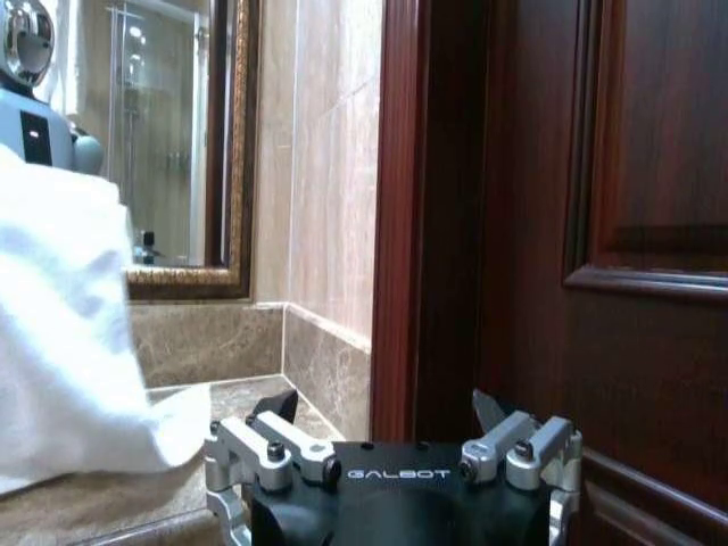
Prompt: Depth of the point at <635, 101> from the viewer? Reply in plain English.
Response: The distance from the camera to the point at <635, 101> is 338 mm.

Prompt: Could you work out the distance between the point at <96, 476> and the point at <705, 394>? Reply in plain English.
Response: Between the point at <96, 476> and the point at <705, 394>, the distance is 608 mm.

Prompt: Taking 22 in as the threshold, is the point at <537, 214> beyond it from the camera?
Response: No.

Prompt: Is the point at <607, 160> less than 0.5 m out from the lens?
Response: Yes.

